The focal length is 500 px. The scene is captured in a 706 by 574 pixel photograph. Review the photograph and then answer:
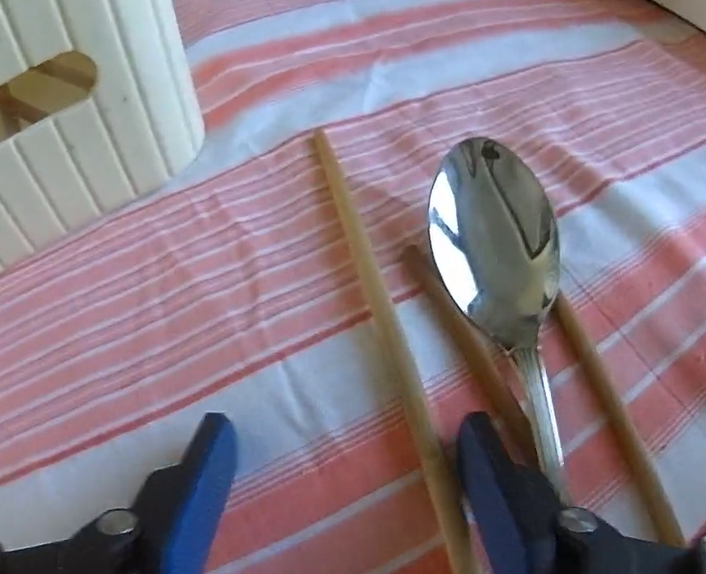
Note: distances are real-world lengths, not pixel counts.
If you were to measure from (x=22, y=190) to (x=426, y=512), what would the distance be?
0.515 ft

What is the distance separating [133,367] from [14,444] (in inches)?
1.81

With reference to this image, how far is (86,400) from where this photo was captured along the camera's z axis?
126 millimetres

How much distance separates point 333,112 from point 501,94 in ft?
0.248

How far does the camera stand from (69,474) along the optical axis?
0.113m

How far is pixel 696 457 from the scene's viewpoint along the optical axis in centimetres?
11.1

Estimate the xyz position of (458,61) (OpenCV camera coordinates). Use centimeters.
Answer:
(5.1, -10.9, 21.9)

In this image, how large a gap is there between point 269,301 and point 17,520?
0.099 metres

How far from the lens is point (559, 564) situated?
68 mm

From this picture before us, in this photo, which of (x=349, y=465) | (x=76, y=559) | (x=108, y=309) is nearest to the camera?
(x=76, y=559)

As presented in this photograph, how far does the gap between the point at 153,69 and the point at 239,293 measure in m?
0.078

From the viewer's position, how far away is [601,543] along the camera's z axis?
0.067m

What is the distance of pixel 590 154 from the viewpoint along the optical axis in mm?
181

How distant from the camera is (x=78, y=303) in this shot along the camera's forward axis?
14.5cm

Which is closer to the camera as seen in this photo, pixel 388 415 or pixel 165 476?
pixel 165 476

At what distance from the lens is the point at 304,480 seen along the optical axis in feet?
0.377

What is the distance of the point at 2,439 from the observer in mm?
117

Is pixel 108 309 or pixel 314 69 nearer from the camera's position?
pixel 108 309

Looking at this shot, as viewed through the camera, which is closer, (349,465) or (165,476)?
(165,476)

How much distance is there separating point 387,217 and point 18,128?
12.4 centimetres

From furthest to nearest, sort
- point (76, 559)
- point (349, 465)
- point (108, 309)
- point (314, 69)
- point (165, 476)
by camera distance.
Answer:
point (314, 69)
point (108, 309)
point (349, 465)
point (165, 476)
point (76, 559)

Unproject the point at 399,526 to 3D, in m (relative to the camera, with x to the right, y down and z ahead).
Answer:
(0.011, 0.056, 0.107)

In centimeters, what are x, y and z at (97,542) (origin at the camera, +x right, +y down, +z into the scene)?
(-4.2, 4.2, 6.6)
